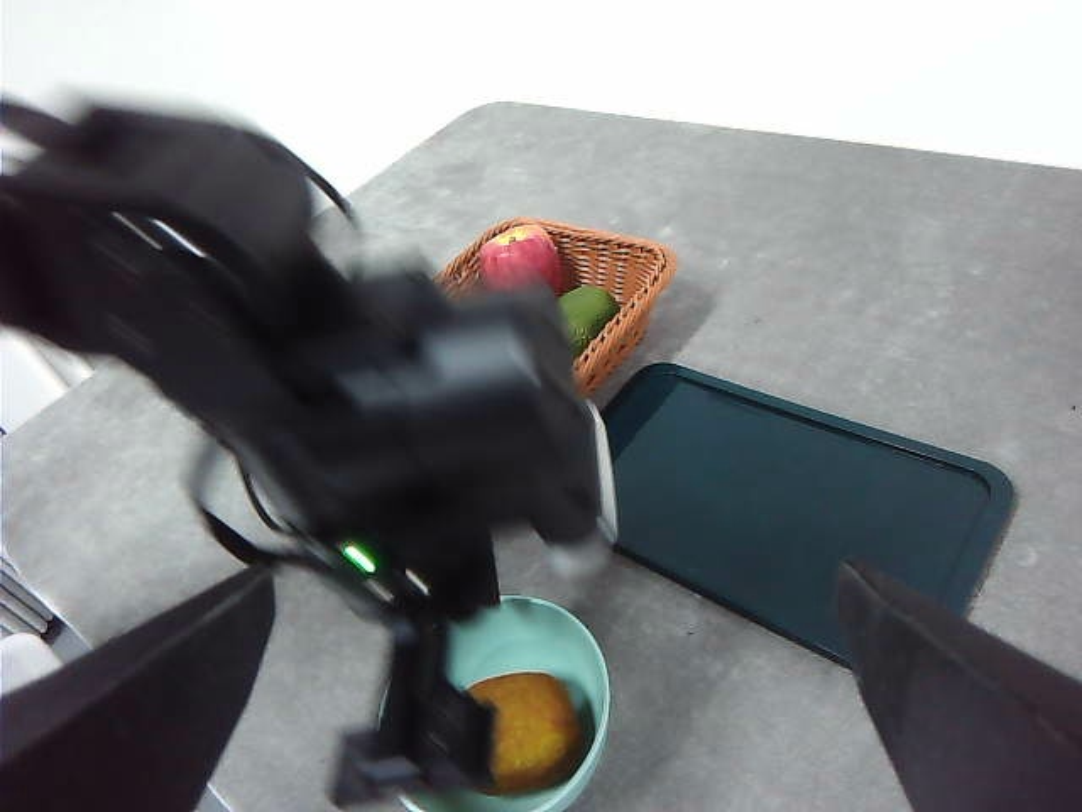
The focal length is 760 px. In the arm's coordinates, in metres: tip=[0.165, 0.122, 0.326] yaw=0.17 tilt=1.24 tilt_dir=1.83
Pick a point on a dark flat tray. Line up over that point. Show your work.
Dark flat tray: at (795, 504)
Where the gripper would land: below the picture
Error right in the picture ≈ 0.083 m
Error up in the picture ≈ 0.251 m
Picture right, in the arm's axes = (cos(yaw), sin(yaw)) = (cos(0.17), sin(0.17)) = (0.986, 0.169)
Picture up, in the arm's axes = (-sin(yaw), cos(yaw)) = (-0.169, 0.986)
Move = error right * picture right + error up * picture up = 0.083 * (0.986, 0.169) + 0.251 * (-0.169, 0.986) = (0.039, 0.262) m
New position = tip + move = (0.165, 0.122) + (0.039, 0.262) = (0.204, 0.384) m
Distance to move = sqrt(0.039^2 + 0.262^2) = 0.265 m
Lined up before the move (within 0.02 m)? 0.265 >= 0.02, so no
